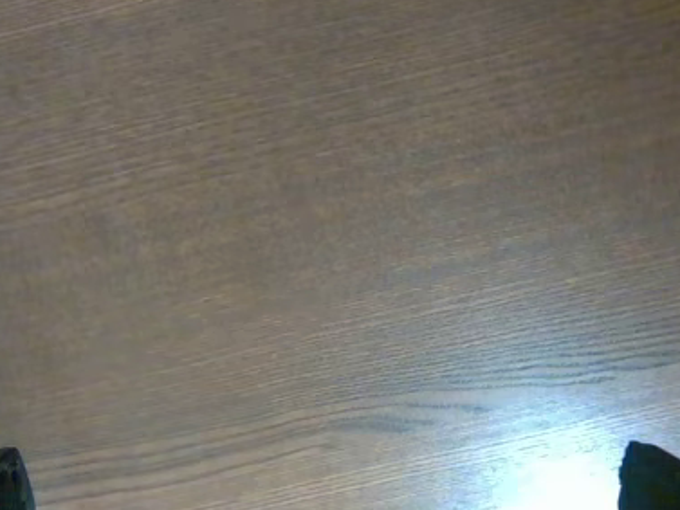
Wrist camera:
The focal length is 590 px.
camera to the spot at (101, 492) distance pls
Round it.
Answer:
13 inches.
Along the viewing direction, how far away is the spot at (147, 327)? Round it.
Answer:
13 inches.
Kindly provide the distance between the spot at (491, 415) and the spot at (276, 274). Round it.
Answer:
6 inches.
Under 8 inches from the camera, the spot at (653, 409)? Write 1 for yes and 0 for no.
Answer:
0
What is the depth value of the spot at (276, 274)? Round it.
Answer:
13 inches.
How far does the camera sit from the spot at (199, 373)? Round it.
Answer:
13 inches.
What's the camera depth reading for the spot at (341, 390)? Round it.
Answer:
14 inches.
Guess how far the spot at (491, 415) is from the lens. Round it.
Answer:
14 inches.
